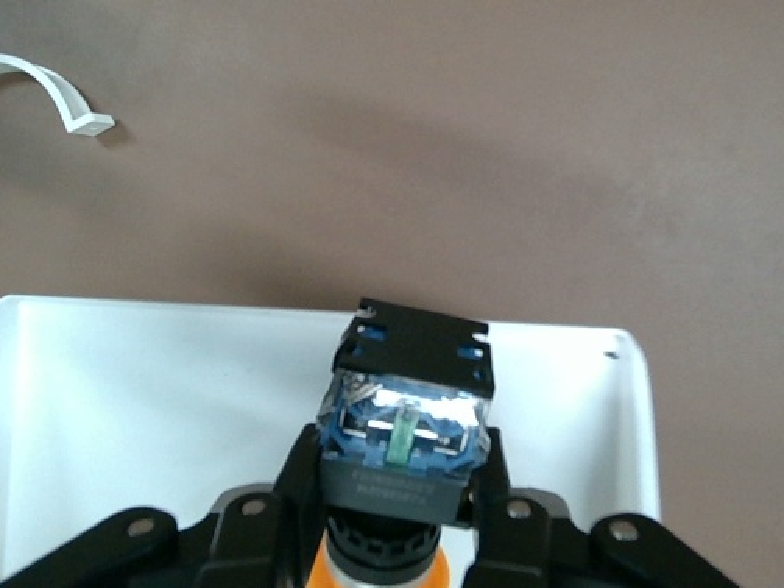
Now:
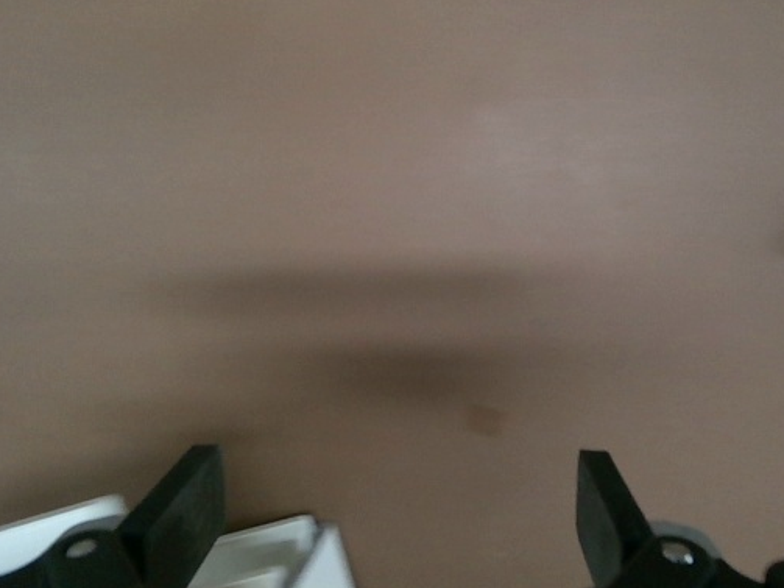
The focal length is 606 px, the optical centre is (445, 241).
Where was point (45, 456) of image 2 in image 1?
[292, 288]
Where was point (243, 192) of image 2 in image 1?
[641, 74]
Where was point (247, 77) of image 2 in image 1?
out of view
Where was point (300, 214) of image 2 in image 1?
[699, 120]
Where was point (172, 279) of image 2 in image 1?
[518, 142]
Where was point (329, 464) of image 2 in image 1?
hidden
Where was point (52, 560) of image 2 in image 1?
on the gripper
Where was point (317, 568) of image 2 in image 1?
hidden
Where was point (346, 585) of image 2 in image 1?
hidden
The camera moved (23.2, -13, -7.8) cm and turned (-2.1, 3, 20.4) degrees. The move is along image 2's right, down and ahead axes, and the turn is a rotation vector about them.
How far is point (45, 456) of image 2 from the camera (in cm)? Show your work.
Match in image 1: (292, 288)
Lens distortion: small
With the camera's turn undone = (292, 288) rotated by (2.1, -3, -20.4) degrees = (282, 323)
Shift in x = 282 - 45 = 237 px
Pixels from centre = 282 - 445 = -163 px
Depth = (focal length * move right - pixels from centre * move ahead) / shift = (606 * 23.2 - (-163) * (-7.8)) / 237 = (14059.2 - 1271.4) / 237 = 12787.8 / 237 = 54.0 cm
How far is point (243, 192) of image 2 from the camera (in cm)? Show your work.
Match in image 1: (641, 74)
Lens distortion: small
With the camera's turn undone = (641, 74) rotated by (2.1, -3, -20.4) degrees = (535, 0)
Shift in x = 535 - 243 = 292 px
Pixels from centre = 535 - 445 = 90 px
Depth = (focal length * move right - pixels from centre * move ahead) / shift = (606 * 23.2 - 90 * (-7.8)) / 292 = (14059.2 - (-702)) / 292 = 14761.2 / 292 = 50.6 cm
